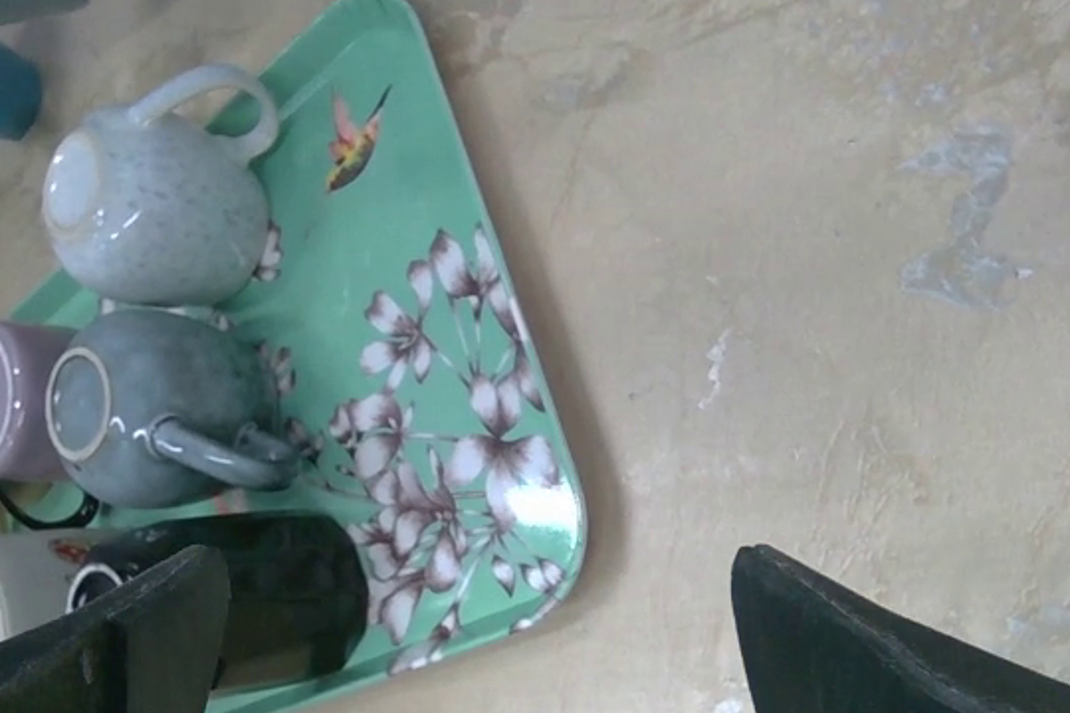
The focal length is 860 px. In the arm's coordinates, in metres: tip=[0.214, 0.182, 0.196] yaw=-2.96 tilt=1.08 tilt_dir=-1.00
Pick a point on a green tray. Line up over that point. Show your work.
Green tray: pixel (375, 311)
Where the gripper would land: (795, 545)
Gap right in the image ≈ -0.189 m
Gap up in the image ≈ 0.110 m
Image right, in the arm's axes = (cos(yaw), sin(yaw)) = (cos(-2.96), sin(-2.96)) = (-0.984, -0.181)
Image up, in the arm's axes = (-sin(yaw), cos(yaw)) = (0.181, -0.984)
Move = gap right × image right + gap up × image up = -0.189 × (-0.984, -0.181) + 0.110 × (0.181, -0.984) = (0.206, -0.074) m
Goal = tip + move = (0.214, 0.182) + (0.206, -0.074) = (0.420, 0.108) m
Distance to move = √(0.206² + (-0.074)²) = 0.219 m
Lined up to begin with (within 0.02 m)? 0.219 ≥ 0.02, so no
